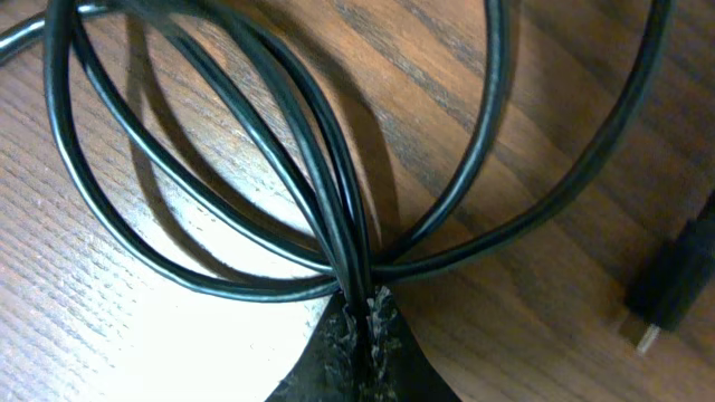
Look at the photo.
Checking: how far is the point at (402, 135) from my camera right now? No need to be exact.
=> 9 cm
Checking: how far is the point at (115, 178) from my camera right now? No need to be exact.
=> 10 cm
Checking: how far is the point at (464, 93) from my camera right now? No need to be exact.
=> 9 cm
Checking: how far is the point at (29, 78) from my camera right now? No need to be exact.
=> 10 cm
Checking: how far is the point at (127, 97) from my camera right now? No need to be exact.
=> 10 cm
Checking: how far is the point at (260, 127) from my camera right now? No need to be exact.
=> 9 cm
